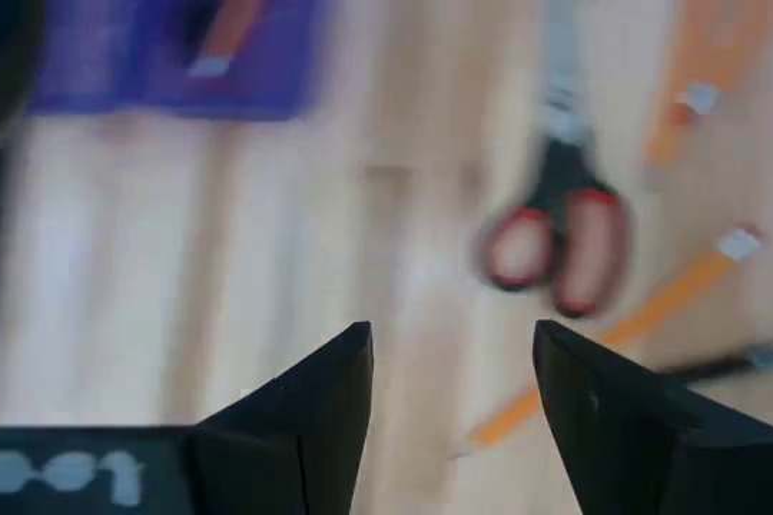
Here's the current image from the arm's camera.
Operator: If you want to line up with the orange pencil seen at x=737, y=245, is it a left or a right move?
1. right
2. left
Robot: 1. right
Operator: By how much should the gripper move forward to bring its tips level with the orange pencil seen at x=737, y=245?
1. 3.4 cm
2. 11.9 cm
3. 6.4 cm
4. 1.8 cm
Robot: 2. 11.9 cm
